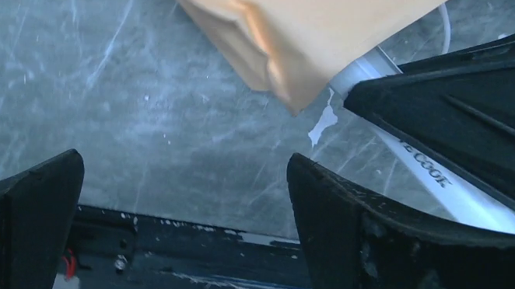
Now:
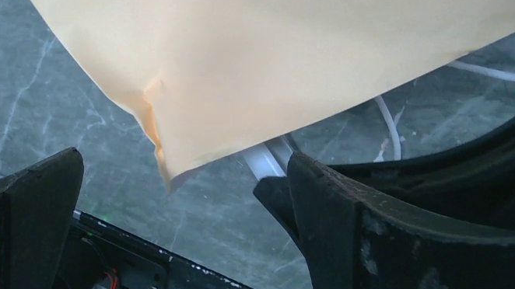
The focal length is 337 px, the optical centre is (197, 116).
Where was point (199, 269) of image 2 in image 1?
[169, 223]
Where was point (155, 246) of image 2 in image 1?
[115, 212]
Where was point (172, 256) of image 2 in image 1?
[137, 218]
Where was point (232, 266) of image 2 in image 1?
[204, 211]
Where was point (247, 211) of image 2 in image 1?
[217, 149]
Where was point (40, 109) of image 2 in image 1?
out of view
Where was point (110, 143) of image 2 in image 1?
[44, 101]
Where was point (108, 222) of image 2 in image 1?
hidden
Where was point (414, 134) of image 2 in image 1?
hidden
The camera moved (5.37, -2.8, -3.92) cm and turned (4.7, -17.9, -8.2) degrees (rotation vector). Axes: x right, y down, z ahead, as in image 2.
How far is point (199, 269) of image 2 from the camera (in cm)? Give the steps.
In image 1: (169, 223)
Lens distortion: small
With the camera's turn undone = (169, 223) rotated by (-4.7, 17.9, 8.2) degrees = (258, 259)
Shift in x = 258 - 199 = 59 px
Pixels from centre = 258 - 197 = 61 px
Depth = (focal length * move right - pixels from centre * move ahead) / shift = (337 * 5.37 - 61 * (-3.92)) / 59 = (1809.69 - (-239.12)) / 59 = 2048.81 / 59 = 34.7 cm
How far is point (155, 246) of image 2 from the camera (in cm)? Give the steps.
In image 1: (115, 212)
Lens distortion: small
With the camera's turn undone = (115, 212) rotated by (-4.7, 17.9, 8.2) degrees = (206, 234)
Shift in x = 206 - 155 = 51 px
Pixels from centre = 206 - 197 = 9 px
Depth = (focal length * move right - pixels from centre * move ahead) / shift = (337 * 5.37 - 9 * (-3.92)) / 51 = (1809.69 - (-35.28)) / 51 = 1844.97 / 51 = 36.2 cm
